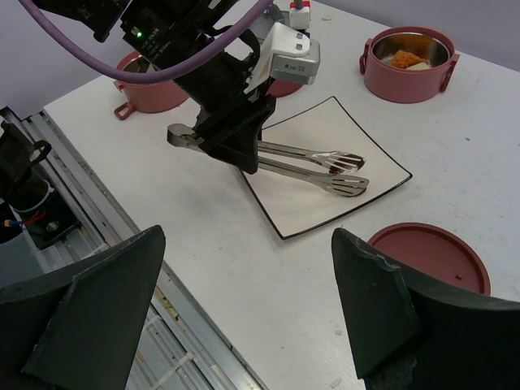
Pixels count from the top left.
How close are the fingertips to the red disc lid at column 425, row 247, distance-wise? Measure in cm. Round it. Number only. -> 35
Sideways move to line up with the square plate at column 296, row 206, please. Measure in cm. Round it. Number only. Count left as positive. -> -6
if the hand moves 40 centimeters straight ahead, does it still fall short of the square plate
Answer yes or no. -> no
